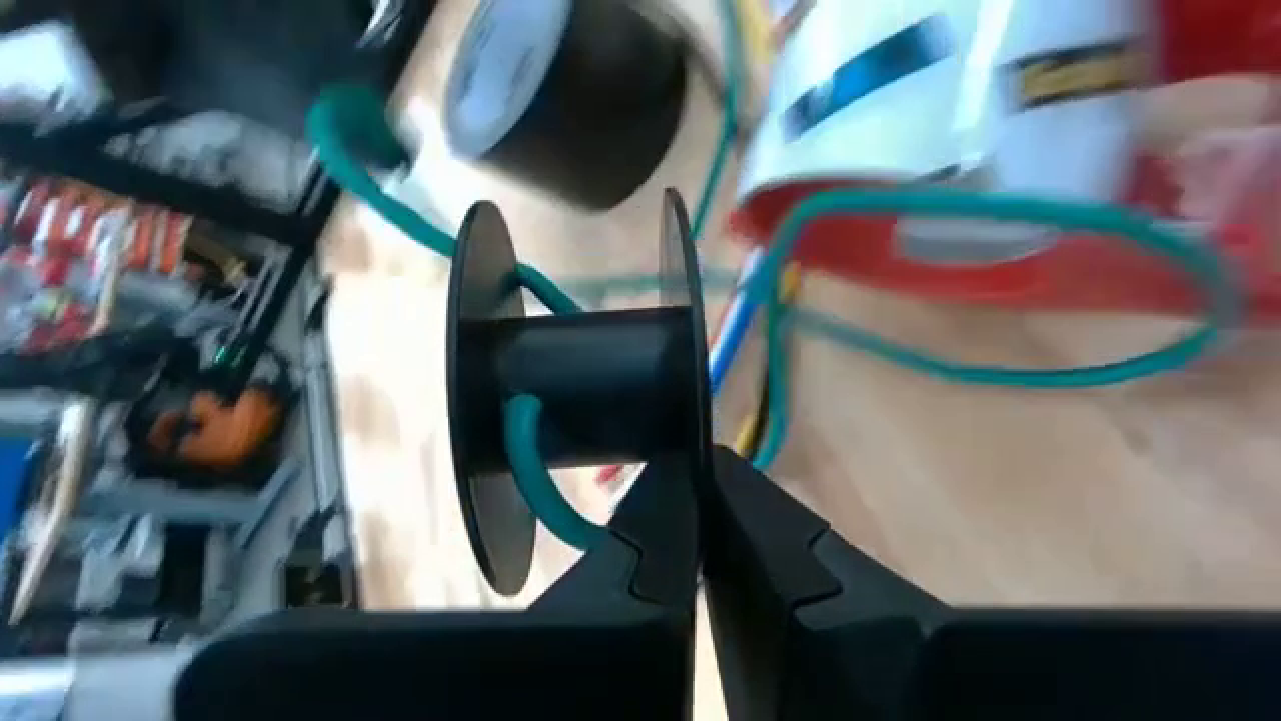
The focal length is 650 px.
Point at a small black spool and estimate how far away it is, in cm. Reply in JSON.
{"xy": [611, 367], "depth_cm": 10.7}
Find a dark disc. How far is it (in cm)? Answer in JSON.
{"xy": [487, 301], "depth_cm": 11.0}
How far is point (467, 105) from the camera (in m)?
0.318
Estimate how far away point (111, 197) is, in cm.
59.6
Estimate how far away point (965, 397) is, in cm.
18.9
